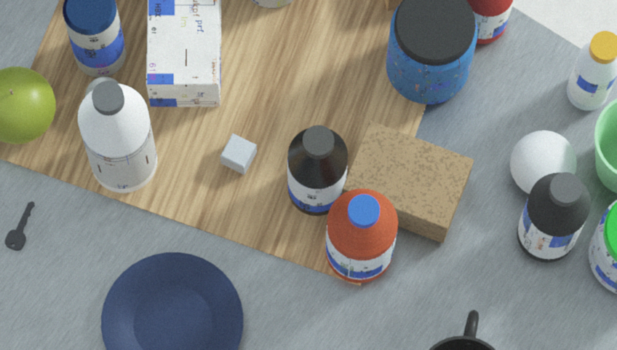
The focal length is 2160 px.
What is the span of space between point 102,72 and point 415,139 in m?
0.33

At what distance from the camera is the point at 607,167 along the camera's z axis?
211.8cm

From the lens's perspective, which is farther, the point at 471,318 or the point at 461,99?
the point at 461,99

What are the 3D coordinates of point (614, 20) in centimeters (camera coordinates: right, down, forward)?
(44.5, -22.5, 314.9)

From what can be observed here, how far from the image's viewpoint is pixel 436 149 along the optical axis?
2.15 metres

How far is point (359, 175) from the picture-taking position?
214.4 cm

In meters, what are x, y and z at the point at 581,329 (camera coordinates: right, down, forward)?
(0.273, 0.154, 2.162)

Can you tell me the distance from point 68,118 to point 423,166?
14.59 inches

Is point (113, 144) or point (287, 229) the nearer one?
point (113, 144)

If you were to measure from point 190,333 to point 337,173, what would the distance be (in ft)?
0.74

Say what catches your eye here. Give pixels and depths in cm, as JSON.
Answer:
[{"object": "can", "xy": [95, 36], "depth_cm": 211.2}, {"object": "block", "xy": [238, 154], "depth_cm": 218.1}]

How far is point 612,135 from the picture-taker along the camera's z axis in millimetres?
2205

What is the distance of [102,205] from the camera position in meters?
2.19

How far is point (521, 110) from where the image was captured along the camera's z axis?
2.23 m

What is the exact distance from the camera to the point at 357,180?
214.2cm

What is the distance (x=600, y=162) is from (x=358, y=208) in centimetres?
26.5

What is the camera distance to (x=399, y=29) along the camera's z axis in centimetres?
211.5
